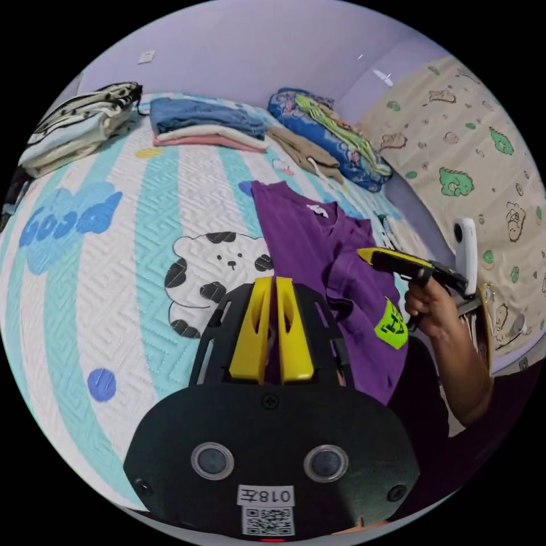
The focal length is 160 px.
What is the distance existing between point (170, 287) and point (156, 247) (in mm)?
60

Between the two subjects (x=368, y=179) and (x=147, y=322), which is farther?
(x=368, y=179)

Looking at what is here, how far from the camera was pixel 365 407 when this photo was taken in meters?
0.04

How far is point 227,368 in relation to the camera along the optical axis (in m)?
0.06

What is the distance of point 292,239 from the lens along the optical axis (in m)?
0.29

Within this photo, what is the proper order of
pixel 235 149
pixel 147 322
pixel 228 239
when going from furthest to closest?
1. pixel 235 149
2. pixel 228 239
3. pixel 147 322

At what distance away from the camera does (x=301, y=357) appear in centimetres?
6.8

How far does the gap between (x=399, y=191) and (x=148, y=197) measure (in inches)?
58.69

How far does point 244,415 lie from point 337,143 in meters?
1.09

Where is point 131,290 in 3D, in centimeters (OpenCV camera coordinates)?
(-16.1, 1.5, 13.6)

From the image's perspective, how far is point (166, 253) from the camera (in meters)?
0.18

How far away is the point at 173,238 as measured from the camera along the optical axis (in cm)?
18.8

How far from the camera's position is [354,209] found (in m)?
0.58

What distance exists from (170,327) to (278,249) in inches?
7.75

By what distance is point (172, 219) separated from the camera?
198 mm

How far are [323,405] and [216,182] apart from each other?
0.36 meters

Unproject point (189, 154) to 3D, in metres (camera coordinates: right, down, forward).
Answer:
(-0.202, -0.287, 0.276)

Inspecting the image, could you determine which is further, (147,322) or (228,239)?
(228,239)

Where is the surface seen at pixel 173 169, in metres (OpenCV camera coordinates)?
(-0.205, -0.217, 0.237)

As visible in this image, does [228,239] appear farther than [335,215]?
No

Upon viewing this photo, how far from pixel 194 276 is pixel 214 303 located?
42mm

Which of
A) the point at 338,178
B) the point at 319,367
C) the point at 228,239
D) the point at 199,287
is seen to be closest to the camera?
the point at 319,367

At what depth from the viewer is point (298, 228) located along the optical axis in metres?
0.31
